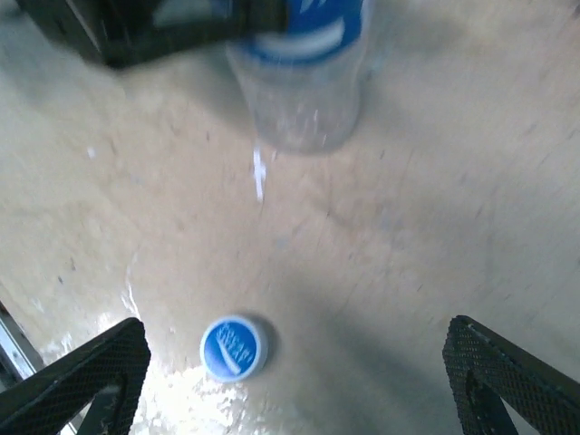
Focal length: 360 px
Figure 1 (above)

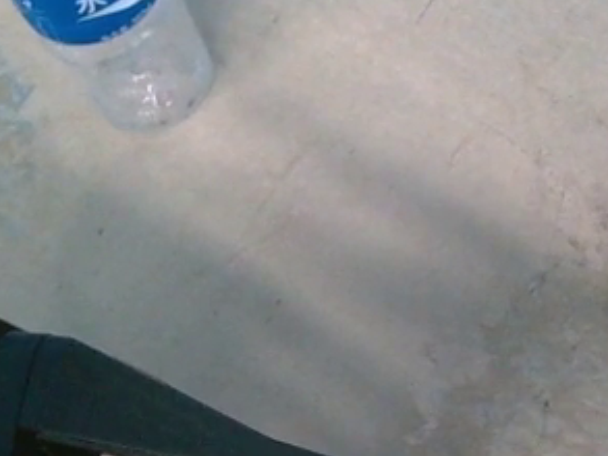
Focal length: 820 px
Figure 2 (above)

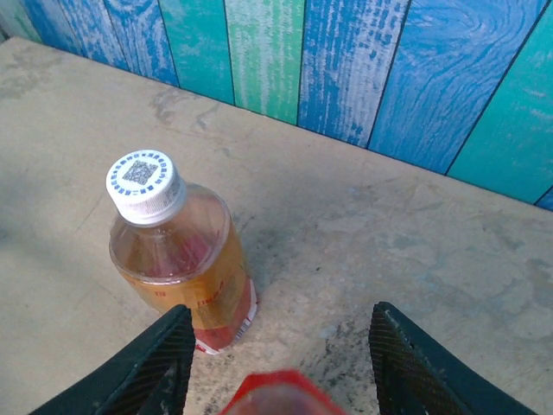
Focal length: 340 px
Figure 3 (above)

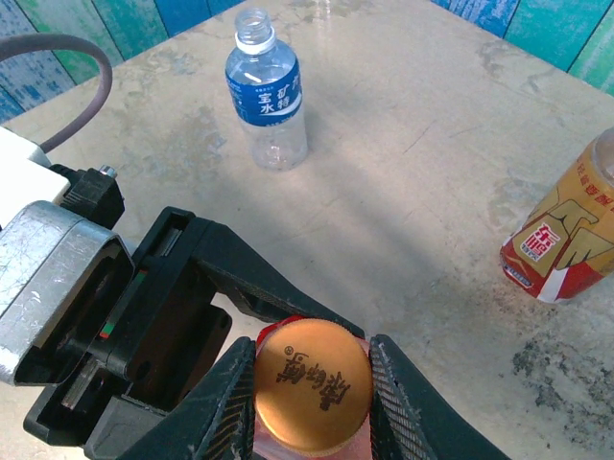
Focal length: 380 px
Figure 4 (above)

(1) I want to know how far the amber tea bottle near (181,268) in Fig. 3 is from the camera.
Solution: Estimated at 0.166 m.
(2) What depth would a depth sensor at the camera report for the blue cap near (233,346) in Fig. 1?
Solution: Around 0.161 m.
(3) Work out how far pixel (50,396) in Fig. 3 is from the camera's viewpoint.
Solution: 0.260 m or so.
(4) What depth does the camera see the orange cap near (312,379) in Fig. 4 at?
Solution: 0.086 m or so.
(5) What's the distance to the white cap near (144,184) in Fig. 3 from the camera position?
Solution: Depth: 0.141 m.
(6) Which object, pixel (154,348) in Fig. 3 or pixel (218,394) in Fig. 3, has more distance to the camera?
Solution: Pixel (218,394) in Fig. 3 is more distant.
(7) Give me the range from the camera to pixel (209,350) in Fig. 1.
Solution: The depth is 0.161 m.
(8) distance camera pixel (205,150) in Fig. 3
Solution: 0.400 m from the camera.
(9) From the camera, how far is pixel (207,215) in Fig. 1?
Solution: About 0.201 m from the camera.
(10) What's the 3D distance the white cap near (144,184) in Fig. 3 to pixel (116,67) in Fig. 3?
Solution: Close to 0.483 m.
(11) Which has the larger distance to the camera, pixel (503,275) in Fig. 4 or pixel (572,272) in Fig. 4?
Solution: Pixel (503,275) in Fig. 4 is farther.
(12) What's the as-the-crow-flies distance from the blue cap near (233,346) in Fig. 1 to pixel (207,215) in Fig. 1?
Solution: Looks like 0.075 m.
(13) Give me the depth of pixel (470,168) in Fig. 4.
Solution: The camera is 0.390 m from pixel (470,168) in Fig. 4.
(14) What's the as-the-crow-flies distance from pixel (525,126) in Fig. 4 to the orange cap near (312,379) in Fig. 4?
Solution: My estimate is 0.430 m.
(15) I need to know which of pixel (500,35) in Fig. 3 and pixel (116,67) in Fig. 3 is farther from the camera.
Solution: Pixel (116,67) in Fig. 3, it's more distant.
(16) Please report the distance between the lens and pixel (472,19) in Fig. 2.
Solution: Estimated at 0.406 m.
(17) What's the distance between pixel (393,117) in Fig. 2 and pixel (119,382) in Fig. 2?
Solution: approx 0.259 m
